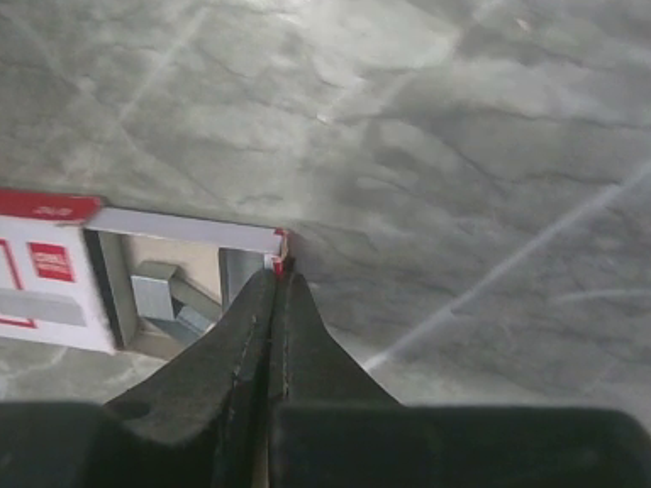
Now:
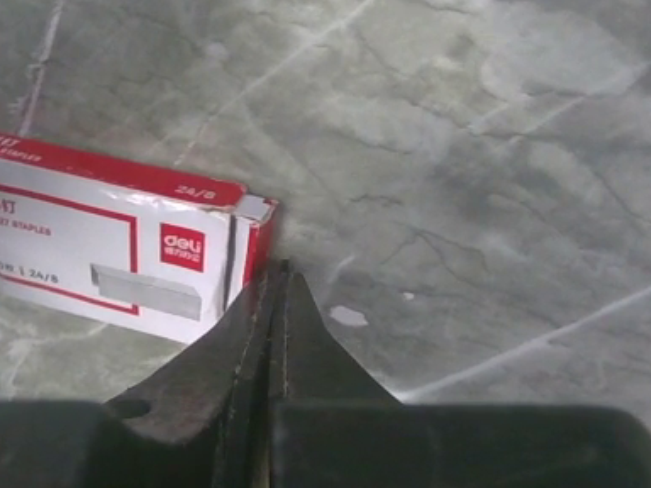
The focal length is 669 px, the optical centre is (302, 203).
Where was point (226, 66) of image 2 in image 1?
[98, 97]
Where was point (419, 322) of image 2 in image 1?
[331, 310]
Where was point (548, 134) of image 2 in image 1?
[392, 112]
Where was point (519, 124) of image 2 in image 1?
[363, 107]
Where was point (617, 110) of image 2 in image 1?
[447, 80]
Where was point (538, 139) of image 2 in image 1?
[384, 119]
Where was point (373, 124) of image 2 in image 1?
[236, 129]
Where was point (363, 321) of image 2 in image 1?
hidden
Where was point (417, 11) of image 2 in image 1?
[244, 18]
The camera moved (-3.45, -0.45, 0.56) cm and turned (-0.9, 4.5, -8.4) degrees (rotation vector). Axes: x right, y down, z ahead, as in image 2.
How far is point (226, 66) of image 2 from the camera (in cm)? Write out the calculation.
Same point in image 1: (98, 97)
Lens distortion: small
Corrected for the turn = (98, 97) rotated by (0.9, -4.5, 8.4) degrees = (58, 50)
Shift in x = 58 - 226 = -168 px
Pixels from centre = 58 - 302 = -244 px
Depth = (focal length * move right - pixels from centre * move ahead) / shift = (669 * (-3.45) - (-244) * 0.56) / (-168) = (-2308.05 - (-136.64)) / (-168) = -2171.41 / (-168) = 12.9 cm
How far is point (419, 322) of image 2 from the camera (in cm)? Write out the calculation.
Same point in image 1: (331, 310)
Lens distortion: small
Corrected for the turn = (331, 310) rotated by (0.9, -4.5, 8.4) degrees = (263, 299)
Shift in x = 263 - 419 = -156 px
Pixels from centre = 263 - 302 = -39 px
Depth = (focal length * move right - pixels from centre * move ahead) / shift = (669 * (-3.45) - (-39) * 0.56) / (-156) = (-2308.05 - (-21.84)) / (-156) = -2286.21 / (-156) = 14.7 cm
